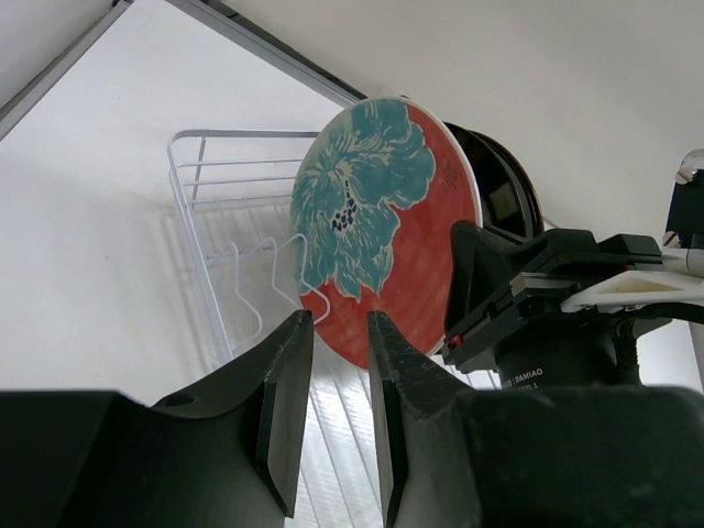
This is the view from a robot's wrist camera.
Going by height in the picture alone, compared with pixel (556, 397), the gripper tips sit higher.
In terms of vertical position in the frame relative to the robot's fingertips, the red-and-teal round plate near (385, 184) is further up.
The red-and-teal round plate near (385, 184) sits 32cm from the camera.
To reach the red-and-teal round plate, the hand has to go right.
